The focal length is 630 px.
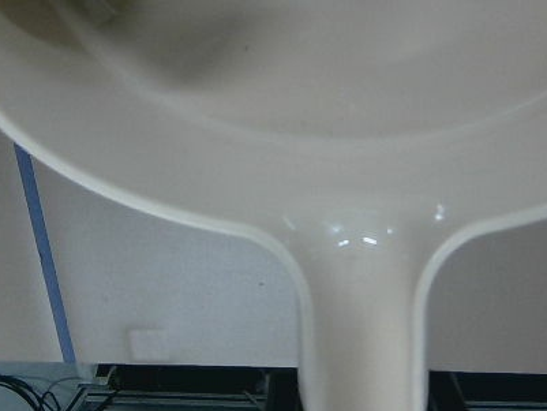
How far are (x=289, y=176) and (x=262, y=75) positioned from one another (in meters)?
0.040

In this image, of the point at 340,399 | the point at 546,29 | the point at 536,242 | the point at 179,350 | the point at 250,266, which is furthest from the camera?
the point at 179,350

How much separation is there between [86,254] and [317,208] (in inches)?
13.71

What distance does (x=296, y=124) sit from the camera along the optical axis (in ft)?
0.626

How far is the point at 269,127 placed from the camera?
192 mm

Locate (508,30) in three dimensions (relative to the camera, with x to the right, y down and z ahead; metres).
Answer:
(0.069, -0.052, 0.180)

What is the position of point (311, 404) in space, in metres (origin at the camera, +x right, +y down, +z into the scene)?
(0.008, 0.043, 0.138)

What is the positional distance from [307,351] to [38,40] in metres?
0.113

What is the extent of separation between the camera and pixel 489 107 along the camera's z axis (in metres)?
0.181

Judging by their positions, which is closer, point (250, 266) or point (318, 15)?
point (318, 15)

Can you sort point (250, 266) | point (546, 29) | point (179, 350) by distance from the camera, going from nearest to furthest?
point (546, 29) < point (250, 266) < point (179, 350)

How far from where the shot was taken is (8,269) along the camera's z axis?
484 mm

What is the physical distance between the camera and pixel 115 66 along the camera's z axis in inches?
7.64

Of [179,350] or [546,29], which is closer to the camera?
[546,29]

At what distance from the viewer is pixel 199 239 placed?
0.449 metres

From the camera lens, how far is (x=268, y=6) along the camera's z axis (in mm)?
190

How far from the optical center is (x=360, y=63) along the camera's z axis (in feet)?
0.621

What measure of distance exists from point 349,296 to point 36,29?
0.115 m

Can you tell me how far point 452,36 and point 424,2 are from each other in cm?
1.3

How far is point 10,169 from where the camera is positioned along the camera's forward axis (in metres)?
0.451

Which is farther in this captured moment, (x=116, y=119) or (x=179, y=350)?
(x=179, y=350)

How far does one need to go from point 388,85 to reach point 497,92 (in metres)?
0.032

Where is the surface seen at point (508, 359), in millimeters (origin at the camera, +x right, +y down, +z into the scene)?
(166, 109, 440)
